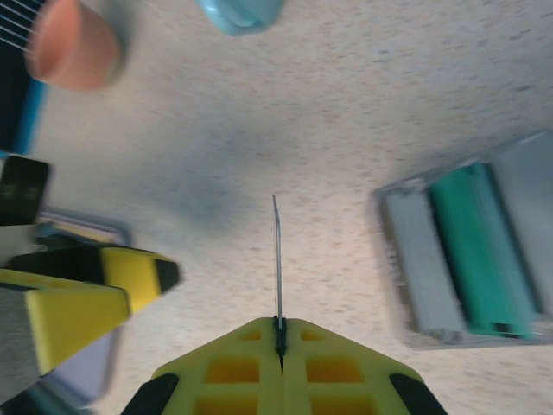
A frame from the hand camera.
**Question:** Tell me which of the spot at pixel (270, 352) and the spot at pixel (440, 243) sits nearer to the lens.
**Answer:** the spot at pixel (270, 352)

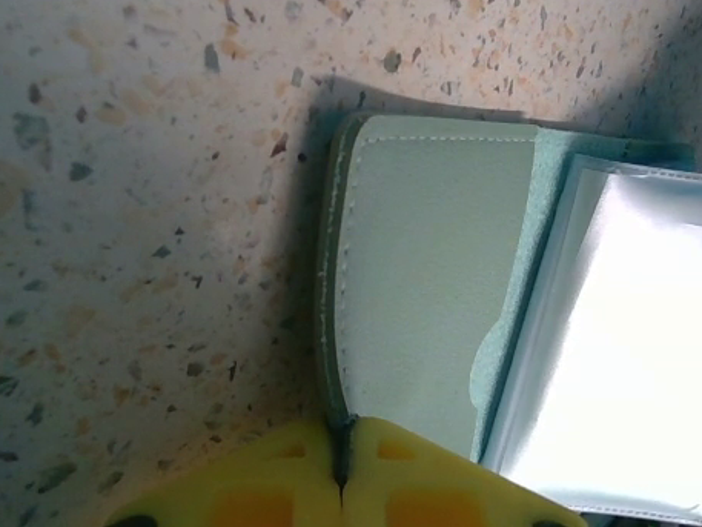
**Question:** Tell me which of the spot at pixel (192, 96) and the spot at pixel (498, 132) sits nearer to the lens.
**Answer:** the spot at pixel (192, 96)

